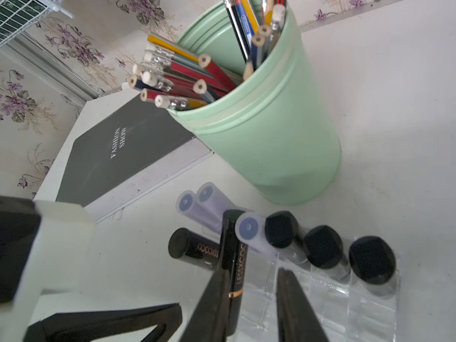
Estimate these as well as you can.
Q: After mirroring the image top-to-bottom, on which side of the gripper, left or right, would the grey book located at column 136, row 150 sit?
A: left
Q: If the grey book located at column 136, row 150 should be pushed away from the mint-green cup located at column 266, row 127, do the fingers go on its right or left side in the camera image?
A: right
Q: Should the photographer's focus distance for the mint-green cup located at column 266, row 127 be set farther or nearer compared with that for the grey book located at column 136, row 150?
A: nearer
